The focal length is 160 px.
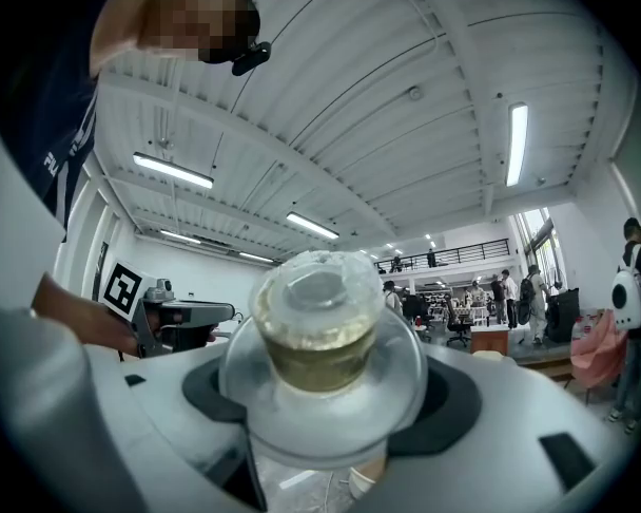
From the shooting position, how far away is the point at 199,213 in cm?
317.7

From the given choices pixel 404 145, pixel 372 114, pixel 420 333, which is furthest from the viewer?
pixel 420 333

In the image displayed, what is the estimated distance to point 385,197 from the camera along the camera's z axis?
8.013 feet

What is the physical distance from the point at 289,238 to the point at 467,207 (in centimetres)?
421.6

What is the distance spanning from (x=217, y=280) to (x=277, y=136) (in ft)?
16.559

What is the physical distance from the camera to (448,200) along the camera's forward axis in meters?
2.199

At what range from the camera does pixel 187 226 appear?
3.668 metres

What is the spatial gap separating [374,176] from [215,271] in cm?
546.6

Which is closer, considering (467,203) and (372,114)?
(372,114)

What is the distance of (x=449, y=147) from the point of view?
51.39 inches

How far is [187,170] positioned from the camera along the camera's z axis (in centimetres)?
153.3

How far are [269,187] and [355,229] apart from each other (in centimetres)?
215.4

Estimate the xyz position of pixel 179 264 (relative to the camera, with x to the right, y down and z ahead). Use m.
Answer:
(-4.593, 0.252, 4.234)

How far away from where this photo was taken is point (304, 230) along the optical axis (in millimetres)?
3922

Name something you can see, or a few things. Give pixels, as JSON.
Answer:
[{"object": "container", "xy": [319, 349]}]

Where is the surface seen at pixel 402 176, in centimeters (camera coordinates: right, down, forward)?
(113.5, -111.7, 193.4)

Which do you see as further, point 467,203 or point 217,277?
point 217,277

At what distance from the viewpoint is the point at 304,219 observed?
270.9 cm
